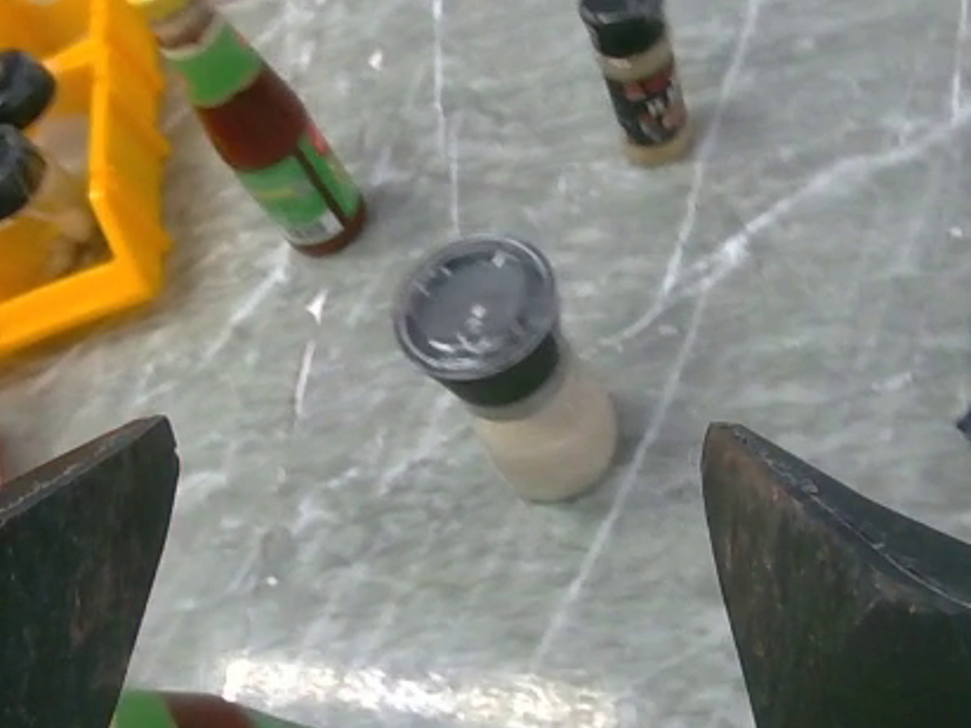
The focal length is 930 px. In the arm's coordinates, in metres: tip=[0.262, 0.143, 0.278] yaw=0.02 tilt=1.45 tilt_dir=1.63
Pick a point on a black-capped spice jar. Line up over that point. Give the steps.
Black-capped spice jar: pixel (623, 15)
Going straight down, the gripper lands at: (688, 722)
Offset right in the image ≈ 0.021 m, after correcting for the viewing angle (in raw pixels, the point is left of the landing spot)
Offset up in the image ≈ 0.289 m
Image right, in the arm's axes = (cos(yaw), sin(yaw)) = (cos(0.02), sin(0.02)) = (1.000, 0.020)
Image up, in the arm's axes = (-sin(yaw), cos(yaw)) = (-0.020, 1.000)
Move = offset right × image right + offset up × image up = 0.021 × (1.000, 0.020) + 0.289 × (-0.020, 1.000) = (0.015, 0.289) m
Goal = tip + move = (0.262, 0.143) + (0.015, 0.289) = (0.277, 0.432) m
Distance to move = √(0.015² + 0.289²) = 0.289 m
Lined up to begin with (within 0.02 m)? 0.289 ≥ 0.02, so no
